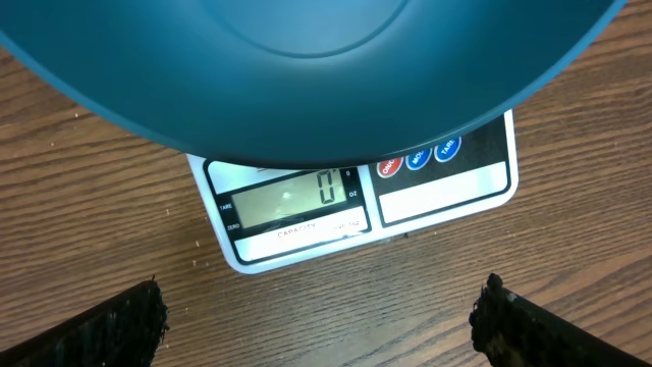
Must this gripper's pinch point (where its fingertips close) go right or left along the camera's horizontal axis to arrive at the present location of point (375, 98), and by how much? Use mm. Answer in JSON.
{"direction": "right", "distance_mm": 17}

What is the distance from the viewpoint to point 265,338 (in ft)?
0.61

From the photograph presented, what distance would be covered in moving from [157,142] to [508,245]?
0.18m

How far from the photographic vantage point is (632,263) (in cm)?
19.1

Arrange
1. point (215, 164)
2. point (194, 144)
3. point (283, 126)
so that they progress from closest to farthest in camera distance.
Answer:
point (194, 144) → point (283, 126) → point (215, 164)

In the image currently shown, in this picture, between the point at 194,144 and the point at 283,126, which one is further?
the point at 283,126

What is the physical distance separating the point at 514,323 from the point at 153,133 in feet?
0.32

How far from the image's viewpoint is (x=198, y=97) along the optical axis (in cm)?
10.1

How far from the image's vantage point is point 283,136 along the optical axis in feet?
0.30

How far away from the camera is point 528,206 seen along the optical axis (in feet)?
0.60

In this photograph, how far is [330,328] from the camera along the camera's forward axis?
0.19 m

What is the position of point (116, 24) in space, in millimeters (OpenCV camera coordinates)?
(-64, -49, 100)

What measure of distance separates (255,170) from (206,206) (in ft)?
0.09

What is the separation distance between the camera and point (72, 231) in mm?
171

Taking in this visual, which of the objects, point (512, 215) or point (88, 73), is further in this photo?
point (512, 215)

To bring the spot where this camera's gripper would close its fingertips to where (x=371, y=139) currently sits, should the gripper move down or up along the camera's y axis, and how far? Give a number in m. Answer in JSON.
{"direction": "up", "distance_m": 0.045}

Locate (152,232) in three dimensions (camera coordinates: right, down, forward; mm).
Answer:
(-92, 25, 174)

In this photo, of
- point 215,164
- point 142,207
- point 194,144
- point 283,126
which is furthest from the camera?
point 142,207

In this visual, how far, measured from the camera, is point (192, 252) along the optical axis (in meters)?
0.18

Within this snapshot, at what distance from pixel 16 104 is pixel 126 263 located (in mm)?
95

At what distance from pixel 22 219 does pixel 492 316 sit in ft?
0.72

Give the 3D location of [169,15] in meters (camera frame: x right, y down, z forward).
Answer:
(-0.059, -0.063, 0.123)

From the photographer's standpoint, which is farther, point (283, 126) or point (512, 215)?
point (512, 215)

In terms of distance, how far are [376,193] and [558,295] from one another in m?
0.13

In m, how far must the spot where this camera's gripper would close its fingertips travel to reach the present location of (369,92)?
0.07

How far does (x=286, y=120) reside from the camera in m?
0.10

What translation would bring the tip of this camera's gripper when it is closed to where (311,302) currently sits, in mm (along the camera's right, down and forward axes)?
(-8, 32, 88)
